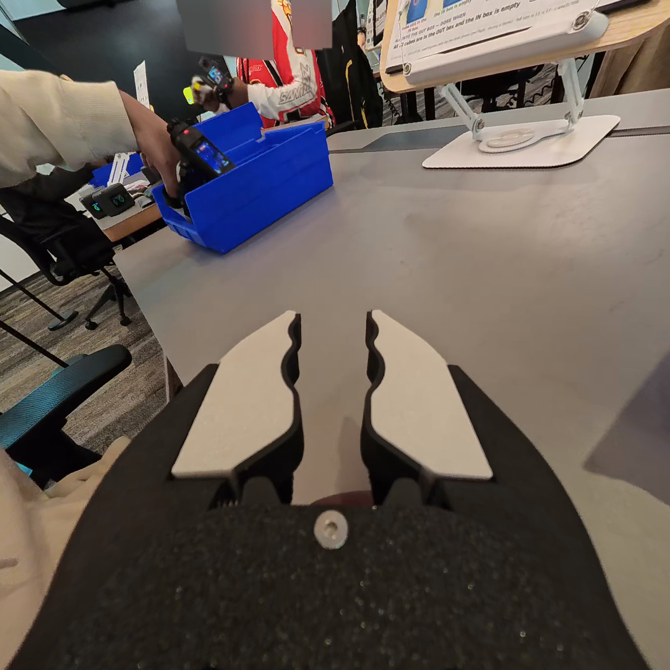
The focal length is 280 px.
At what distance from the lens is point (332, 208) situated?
0.479 meters

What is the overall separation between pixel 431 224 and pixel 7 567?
1.587 ft

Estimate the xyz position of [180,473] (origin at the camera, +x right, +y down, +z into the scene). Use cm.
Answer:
(-3.4, 3.0, 6.2)

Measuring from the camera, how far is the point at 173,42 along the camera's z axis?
2943 millimetres

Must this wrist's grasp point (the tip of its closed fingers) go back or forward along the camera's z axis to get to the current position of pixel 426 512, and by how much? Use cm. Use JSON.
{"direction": "back", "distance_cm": 9.2}

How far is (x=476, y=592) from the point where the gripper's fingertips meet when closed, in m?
0.114

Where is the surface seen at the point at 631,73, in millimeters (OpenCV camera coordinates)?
(1138, -1003, 1079)

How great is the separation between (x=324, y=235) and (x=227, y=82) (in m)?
1.164

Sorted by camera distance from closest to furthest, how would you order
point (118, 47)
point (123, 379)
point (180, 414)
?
1. point (180, 414)
2. point (123, 379)
3. point (118, 47)

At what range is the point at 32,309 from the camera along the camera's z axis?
2977 mm

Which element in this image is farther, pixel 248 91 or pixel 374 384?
pixel 248 91

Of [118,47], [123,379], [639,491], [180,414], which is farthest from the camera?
[118,47]

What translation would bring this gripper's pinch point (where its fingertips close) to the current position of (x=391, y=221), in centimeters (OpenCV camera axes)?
(7.6, -14.4, 23.7)

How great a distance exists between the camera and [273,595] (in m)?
0.042

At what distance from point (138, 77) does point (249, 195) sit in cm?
229.3

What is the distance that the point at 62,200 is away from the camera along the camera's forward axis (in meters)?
1.733

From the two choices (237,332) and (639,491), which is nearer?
(639,491)

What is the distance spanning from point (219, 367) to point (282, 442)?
0.037 m

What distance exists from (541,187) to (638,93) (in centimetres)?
31.4

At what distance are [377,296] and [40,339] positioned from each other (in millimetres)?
3286

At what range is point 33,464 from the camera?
1.258 ft

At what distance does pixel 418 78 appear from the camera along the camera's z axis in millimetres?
374

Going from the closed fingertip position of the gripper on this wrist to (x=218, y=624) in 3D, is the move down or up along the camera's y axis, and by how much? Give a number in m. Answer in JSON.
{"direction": "down", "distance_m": 0.050}

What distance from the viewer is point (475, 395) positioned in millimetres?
82

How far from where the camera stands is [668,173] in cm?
27.8

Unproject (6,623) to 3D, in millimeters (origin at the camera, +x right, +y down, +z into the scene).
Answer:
(-212, 186, 181)
